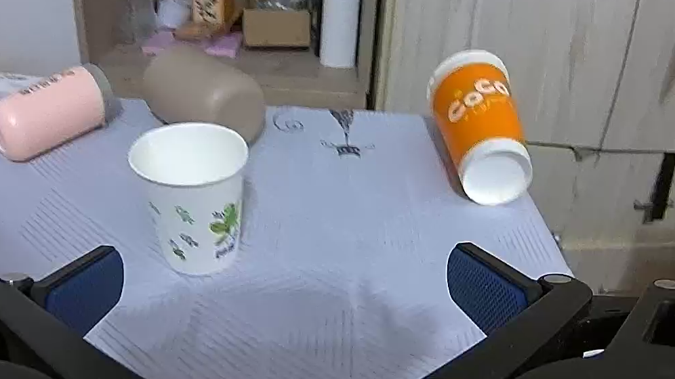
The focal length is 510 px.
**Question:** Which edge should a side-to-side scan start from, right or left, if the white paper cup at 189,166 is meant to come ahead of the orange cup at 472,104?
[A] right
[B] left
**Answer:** B

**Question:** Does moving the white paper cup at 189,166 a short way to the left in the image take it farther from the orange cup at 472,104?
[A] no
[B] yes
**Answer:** B

